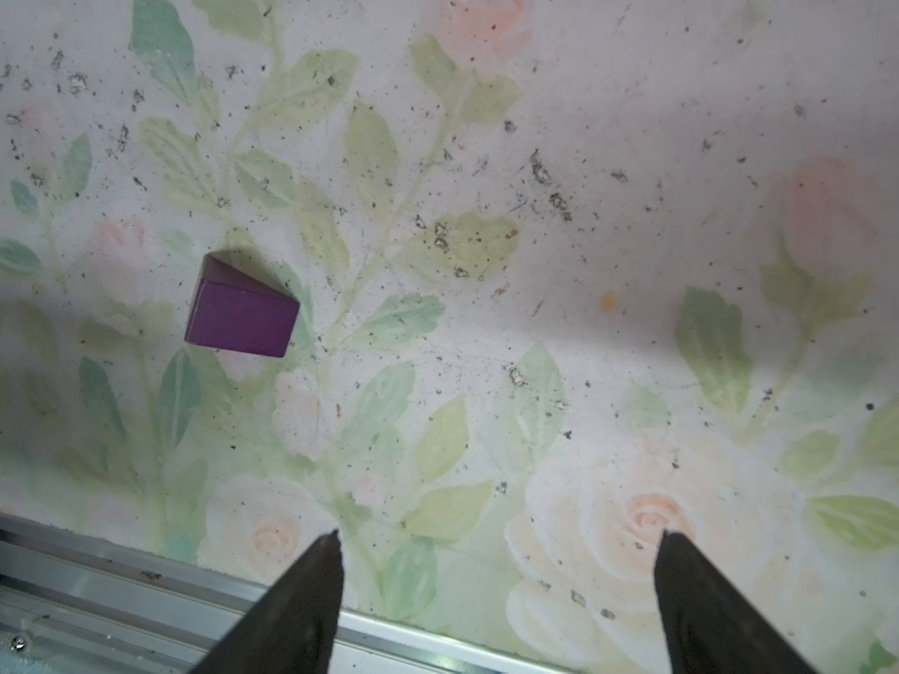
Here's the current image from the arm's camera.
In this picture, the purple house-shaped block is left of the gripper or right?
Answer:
left
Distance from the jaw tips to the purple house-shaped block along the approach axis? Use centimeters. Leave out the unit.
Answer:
11.8
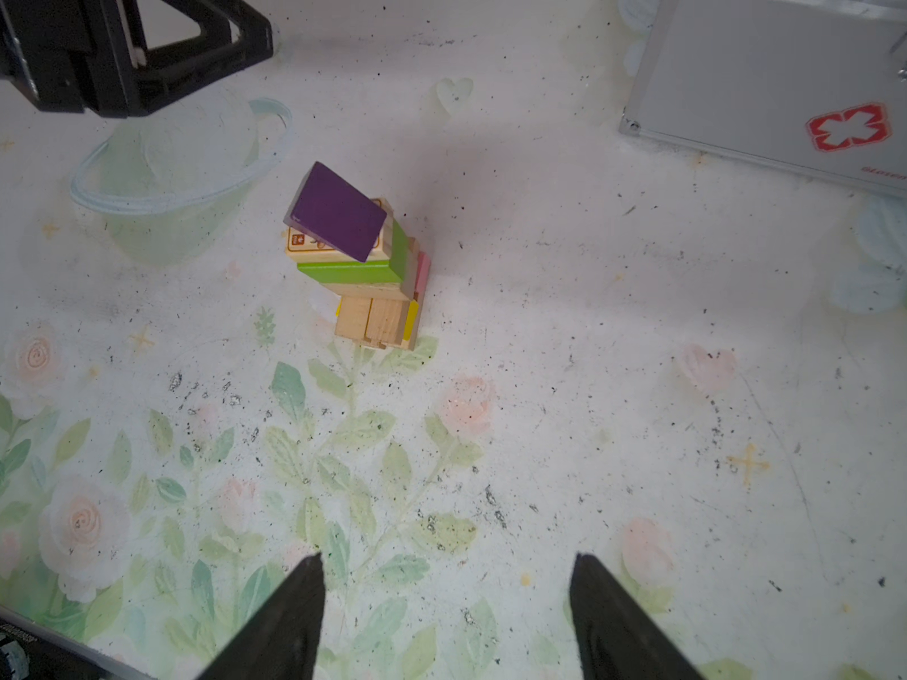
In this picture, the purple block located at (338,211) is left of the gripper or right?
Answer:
left
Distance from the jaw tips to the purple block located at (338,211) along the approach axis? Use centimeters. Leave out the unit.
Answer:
14.4
